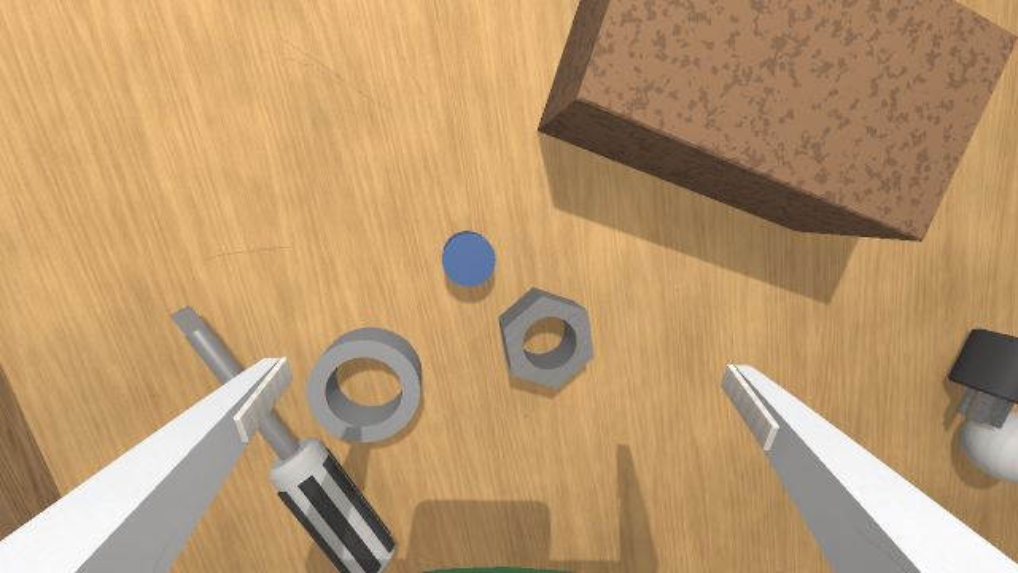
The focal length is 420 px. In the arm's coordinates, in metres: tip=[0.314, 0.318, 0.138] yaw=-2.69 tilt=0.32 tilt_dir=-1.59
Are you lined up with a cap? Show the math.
Cap: at (468, 258)
Spot straight below the gripper: (476, 287)
Offset right in the picture ≈ -0.005 m
Offset up in the picture ≈ 0.016 m
Picture right, in the arm's axes = (cos(yaw), sin(yaw)) = (cos(-2.69), sin(-2.69)) = (-0.900, -0.436)
Picture up, in the arm's axes = (-sin(yaw), cos(yaw)) = (0.436, -0.900)
Move = offset right * picture right + offset up * picture up = -0.005 * (-0.900, -0.436) + 0.016 * (0.436, -0.900) = (0.011, -0.012) m
Goal = tip + move = (0.314, 0.318) + (0.011, -0.012) = (0.325, 0.306) m
Length of the move = sqrt(0.011^2 + (-0.012)^2) = 0.016 m
Lined up (within 0.02 m)? 0.016 < 0.02, so yes
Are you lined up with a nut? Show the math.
Nut: at (562, 354)
Spot straight below the gripper: (476, 287)
Offset right in the picture ≈ 0.041 m
Offset up in the picture ≈ -0.031 m
Picture right, in the arm's axes = (cos(yaw), sin(yaw)) = (cos(-2.69), sin(-2.69)) = (-0.900, -0.436)
Picture up, in the arm's axes = (-sin(yaw), cos(yaw)) = (0.436, -0.900)
Move = offset right * picture right + offset up * picture up = 0.041 * (-0.900, -0.436) + (-0.031) * (0.436, -0.900) = (-0.050, 0.010) m
Goal = tip + move = (0.314, 0.318) + (-0.050, 0.010) = (0.264, 0.328) m
Length of the move = sqrt((-0.050)^2 + 0.010^2) = 0.051 m
Lined up (within 0.02 m)? 0.051 >= 0.02, so no
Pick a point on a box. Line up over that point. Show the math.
Box: at (784, 102)
Spot straight below the gripper: (476, 287)
Offset right in the picture ≈ 0.099 m
Offset up in the picture ≈ 0.073 m
Picture right, in the arm's axes = (cos(yaw), sin(yaw)) = (cos(-2.69), sin(-2.69)) = (-0.900, -0.436)
Picture up, in the arm's axes = (-sin(yaw), cos(yaw)) = (0.436, -0.900)
Move = offset right * picture right + offset up * picture up = 0.099 * (-0.900, -0.436) + 0.073 * (0.436, -0.900) = (-0.057, -0.109) m
Goal = tip + move = (0.314, 0.318) + (-0.057, -0.109) = (0.257, 0.209) m
Length of the move = sqrt((-0.057)^2 + (-0.109)^2) = 0.123 m
Already lined up (within 0.02 m)? 0.123 >= 0.02, so no
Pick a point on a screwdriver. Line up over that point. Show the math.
Screwdriver: at (306, 475)
Spot straight below the gripper: (476, 287)
Offset right in the picture ≈ -0.075 m
Offset up in the picture ≈ -0.076 m
Picture right, in the arm's axes = (cos(yaw), sin(yaw)) = (cos(-2.69), sin(-2.69)) = (-0.900, -0.436)
Picture up, in the arm's axes = (-sin(yaw), cos(yaw)) = (0.436, -0.900)
Move = offset right * picture right + offset up * picture up = -0.075 * (-0.900, -0.436) + (-0.076) * (0.436, -0.900) = (0.034, 0.101) m
Goal = tip + move = (0.314, 0.318) + (0.034, 0.101) = (0.348, 0.419) m
Length of the move = sqrt(0.034^2 + 0.101^2) = 0.107 m
Already lined up (within 0.02 m)? 0.107 >= 0.02, so no
